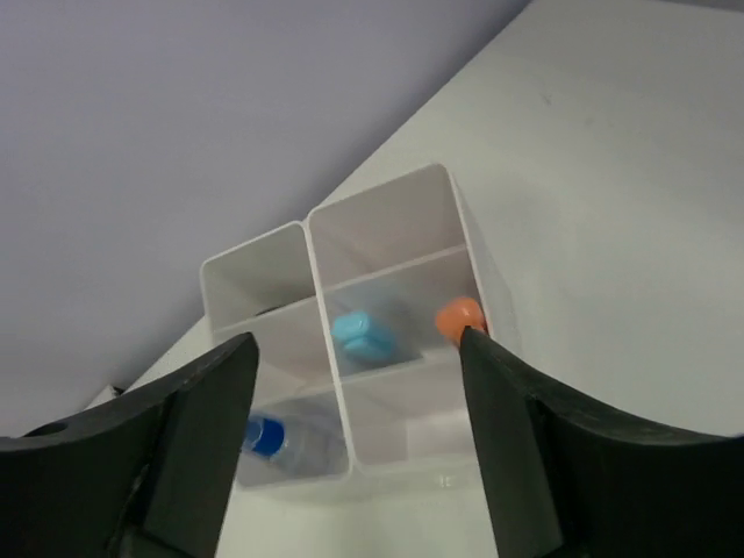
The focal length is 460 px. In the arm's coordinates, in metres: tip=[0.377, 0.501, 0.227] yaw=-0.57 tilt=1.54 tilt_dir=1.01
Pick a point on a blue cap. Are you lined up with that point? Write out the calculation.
Blue cap: at (264, 433)
Going straight down, the gripper lands at: (513, 478)
Error right in the image ≈ -0.117 m
Error up in the image ≈ 0.019 m
Image right, in the arm's axes = (cos(yaw), sin(yaw)) = (cos(-0.57), sin(-0.57)) = (0.842, -0.540)
Image up, in the arm's axes = (-sin(yaw), cos(yaw)) = (0.540, 0.842)
Move = error right × image right + error up × image up = -0.117 × (0.842, -0.540) + 0.019 × (0.540, 0.842) = (-0.088, 0.079) m
Target = tip + move = (0.377, 0.501) + (-0.088, 0.079) = (0.289, 0.580) m
Length of the move = √((-0.088)² + 0.079²) = 0.118 m
Lined up (within 0.02 m)? 0.118 ≥ 0.02, so no
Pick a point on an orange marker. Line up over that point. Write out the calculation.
Orange marker: at (463, 313)
Going straight down, the gripper lands at: (513, 478)
Error right in the image ≈ 0.013 m (measured parallel to the ground, though from here the point appears left of the landing spot)
Error up in the image ≈ 0.055 m
Image right, in the arm's axes = (cos(yaw), sin(yaw)) = (cos(-0.57), sin(-0.57)) = (0.842, -0.540)
Image up, in the arm's axes = (-sin(yaw), cos(yaw)) = (0.540, 0.842)
Move = error right × image right + error up × image up = 0.013 × (0.842, -0.540) + 0.055 × (0.540, 0.842) = (0.041, 0.039) m
Target = tip + move = (0.377, 0.501) + (0.041, 0.039) = (0.418, 0.540) m
Length of the move = √(0.041² + 0.039²) = 0.057 m
Lined up already (within 0.02 m)? 0.057 ≥ 0.02, so no
